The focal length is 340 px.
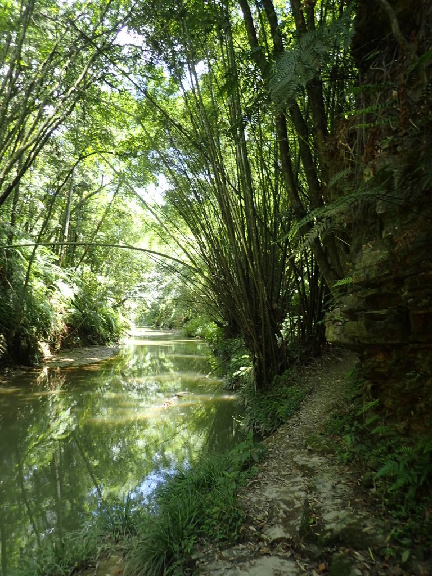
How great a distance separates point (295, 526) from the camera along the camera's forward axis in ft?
4.96

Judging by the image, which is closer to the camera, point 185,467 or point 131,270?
point 185,467

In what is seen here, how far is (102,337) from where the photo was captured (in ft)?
31.2

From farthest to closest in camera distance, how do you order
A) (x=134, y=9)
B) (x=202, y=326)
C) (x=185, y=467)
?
1. (x=202, y=326)
2. (x=134, y=9)
3. (x=185, y=467)

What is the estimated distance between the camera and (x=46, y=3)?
13.6ft

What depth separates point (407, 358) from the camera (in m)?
1.68

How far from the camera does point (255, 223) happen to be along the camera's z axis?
325cm

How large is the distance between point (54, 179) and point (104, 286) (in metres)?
4.41

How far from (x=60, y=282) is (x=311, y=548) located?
271 inches

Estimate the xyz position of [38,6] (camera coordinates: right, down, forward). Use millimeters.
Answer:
(-2147, -3407, 4164)

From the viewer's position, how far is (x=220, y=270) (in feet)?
14.2

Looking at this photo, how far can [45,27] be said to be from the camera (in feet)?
14.4

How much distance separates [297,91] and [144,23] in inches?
87.3

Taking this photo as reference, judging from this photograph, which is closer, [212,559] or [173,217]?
[212,559]

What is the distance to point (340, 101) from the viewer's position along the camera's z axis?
230 cm

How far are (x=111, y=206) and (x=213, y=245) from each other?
23.4ft

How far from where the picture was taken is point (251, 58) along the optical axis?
237 cm

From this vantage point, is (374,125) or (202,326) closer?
(374,125)

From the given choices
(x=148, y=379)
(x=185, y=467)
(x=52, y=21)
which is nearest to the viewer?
(x=185, y=467)

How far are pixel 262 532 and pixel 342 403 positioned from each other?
3.97 feet

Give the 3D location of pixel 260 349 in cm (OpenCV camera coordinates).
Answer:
(49, 67, 376)

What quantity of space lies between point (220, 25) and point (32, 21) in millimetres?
3097

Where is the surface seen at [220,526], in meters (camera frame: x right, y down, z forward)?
(0.02, 1.10, 1.58)
